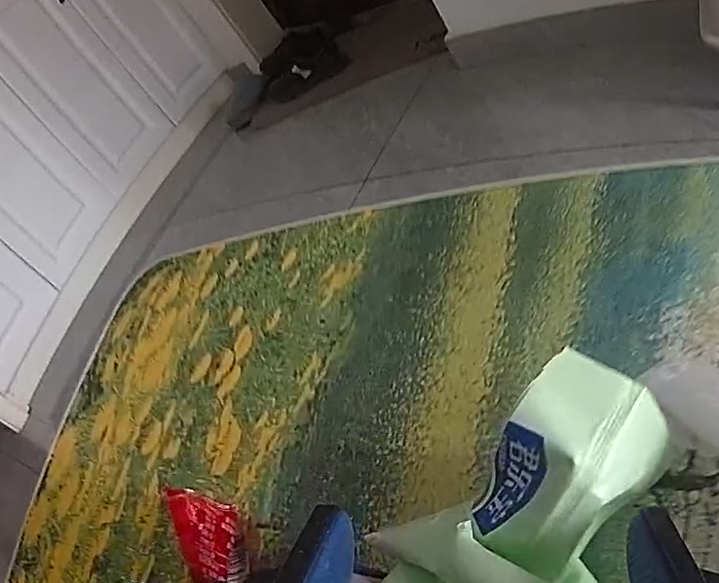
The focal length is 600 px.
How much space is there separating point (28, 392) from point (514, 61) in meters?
1.615

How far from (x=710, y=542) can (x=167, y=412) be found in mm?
252

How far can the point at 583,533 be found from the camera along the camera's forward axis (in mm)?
115

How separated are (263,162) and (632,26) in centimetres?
100.3

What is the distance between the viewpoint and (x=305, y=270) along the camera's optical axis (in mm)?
292

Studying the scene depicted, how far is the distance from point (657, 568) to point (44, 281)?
6.247ft

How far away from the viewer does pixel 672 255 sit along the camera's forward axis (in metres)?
0.179

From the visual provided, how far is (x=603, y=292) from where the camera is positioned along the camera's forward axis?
186mm

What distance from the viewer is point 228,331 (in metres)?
0.300

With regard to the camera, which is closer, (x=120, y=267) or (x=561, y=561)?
(x=561, y=561)

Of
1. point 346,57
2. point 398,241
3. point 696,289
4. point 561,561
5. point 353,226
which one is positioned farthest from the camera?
point 346,57

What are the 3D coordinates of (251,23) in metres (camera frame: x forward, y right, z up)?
(2.118, -0.449, 1.020)

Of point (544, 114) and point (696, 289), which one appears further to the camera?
point (544, 114)

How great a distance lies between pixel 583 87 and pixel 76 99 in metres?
1.536

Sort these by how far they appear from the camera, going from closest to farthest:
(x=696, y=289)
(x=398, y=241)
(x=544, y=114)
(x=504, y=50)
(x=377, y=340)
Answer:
(x=696, y=289)
(x=377, y=340)
(x=398, y=241)
(x=544, y=114)
(x=504, y=50)

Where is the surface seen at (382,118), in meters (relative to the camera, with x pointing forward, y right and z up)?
(1.402, 0.042, 0.415)

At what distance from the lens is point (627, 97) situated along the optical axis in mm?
972

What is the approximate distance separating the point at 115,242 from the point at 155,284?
165.3cm

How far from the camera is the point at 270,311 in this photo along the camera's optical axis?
28.7 cm

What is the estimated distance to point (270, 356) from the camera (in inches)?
10.48

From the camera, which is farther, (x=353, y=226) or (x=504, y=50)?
(x=504, y=50)

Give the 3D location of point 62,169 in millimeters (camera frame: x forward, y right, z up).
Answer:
(1723, -957, 403)

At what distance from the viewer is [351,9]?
2.043 metres
